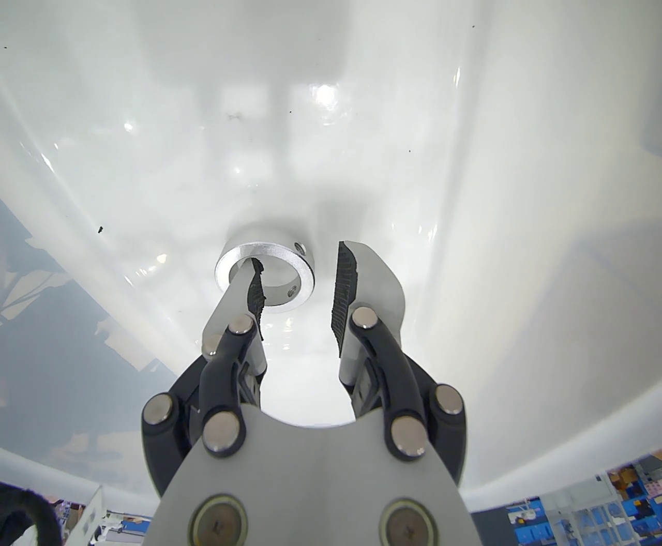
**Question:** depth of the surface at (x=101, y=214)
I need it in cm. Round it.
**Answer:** 12 cm or so.

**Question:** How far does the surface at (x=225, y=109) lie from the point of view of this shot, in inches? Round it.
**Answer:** Approximately 4 in.

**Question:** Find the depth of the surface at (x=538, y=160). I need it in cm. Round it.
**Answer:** Approximately 10 cm.

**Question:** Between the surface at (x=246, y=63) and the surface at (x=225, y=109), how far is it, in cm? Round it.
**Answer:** Best guess: 2 cm.

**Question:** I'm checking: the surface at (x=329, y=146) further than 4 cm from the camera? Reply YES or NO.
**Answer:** YES

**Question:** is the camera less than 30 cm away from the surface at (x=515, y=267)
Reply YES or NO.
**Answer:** YES

